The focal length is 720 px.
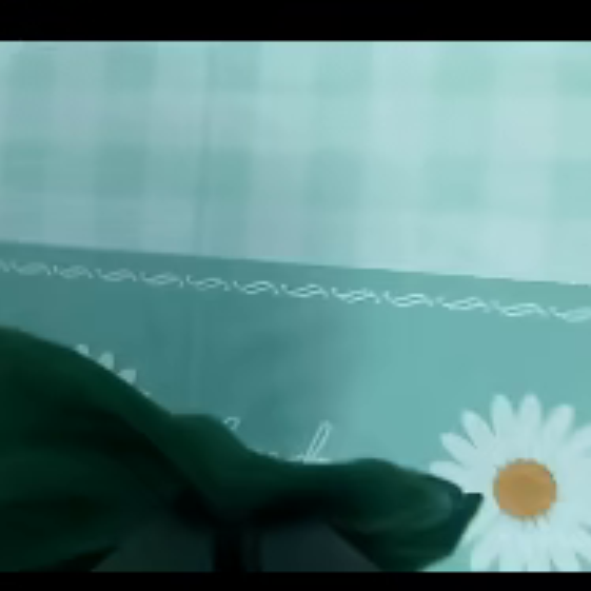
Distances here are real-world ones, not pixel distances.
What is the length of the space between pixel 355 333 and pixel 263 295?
7.1 cm

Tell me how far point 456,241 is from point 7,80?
0.365 meters

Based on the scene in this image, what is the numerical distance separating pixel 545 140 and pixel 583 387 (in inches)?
6.48

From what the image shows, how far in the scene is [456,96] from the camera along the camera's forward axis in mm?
519

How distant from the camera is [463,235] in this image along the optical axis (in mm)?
509

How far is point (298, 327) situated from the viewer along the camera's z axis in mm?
520

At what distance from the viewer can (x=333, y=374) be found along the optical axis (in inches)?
20.19

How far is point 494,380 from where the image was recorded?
19.55 inches

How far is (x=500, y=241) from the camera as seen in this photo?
0.505m

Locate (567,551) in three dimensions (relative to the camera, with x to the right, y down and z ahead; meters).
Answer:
(0.173, 0.164, 0.474)

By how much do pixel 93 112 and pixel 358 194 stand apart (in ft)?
0.698

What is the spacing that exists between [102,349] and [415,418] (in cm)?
23.5

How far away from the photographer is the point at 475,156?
20.21 inches

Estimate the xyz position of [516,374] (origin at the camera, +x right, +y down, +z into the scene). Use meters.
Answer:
(0.146, 0.053, 0.495)

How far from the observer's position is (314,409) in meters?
0.513

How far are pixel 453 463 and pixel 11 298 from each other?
0.351m

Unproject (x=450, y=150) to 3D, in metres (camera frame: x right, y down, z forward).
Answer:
(0.105, -0.099, 0.516)

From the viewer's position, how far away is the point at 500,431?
1.616 feet
